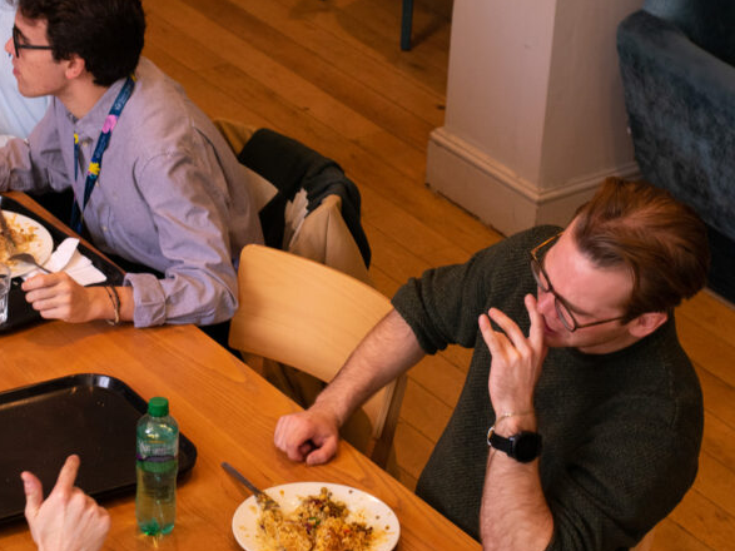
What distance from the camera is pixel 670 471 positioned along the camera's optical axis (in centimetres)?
208

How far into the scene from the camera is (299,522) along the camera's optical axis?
2125 mm

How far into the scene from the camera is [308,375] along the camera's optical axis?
2.90m

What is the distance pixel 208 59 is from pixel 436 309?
3159 millimetres

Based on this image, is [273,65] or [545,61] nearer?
[545,61]

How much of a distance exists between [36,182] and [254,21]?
2.74 meters

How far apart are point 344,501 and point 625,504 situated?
16.5 inches

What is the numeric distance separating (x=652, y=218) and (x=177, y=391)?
34.1 inches

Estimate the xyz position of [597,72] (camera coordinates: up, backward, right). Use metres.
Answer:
(0.60, -4.31, 0.68)

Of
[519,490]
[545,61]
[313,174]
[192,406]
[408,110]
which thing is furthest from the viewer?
[408,110]

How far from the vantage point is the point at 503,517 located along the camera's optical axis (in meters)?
2.03

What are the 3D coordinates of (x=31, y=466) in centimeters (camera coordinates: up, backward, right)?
(-30, -224, -52)

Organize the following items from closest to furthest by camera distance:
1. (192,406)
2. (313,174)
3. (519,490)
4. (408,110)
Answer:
1. (519,490)
2. (192,406)
3. (313,174)
4. (408,110)

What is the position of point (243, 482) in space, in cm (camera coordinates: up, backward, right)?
(-32, -222, -19)

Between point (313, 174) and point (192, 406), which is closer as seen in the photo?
point (192, 406)

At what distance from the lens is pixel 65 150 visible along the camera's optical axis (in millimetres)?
2984

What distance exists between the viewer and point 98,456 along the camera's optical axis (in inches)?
89.4

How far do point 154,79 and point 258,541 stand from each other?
113 cm

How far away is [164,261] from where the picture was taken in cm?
288

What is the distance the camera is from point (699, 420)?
213 cm

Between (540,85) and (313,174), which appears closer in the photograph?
(313,174)

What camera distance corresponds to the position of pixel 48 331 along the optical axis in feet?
8.47

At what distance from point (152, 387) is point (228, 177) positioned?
23.7 inches
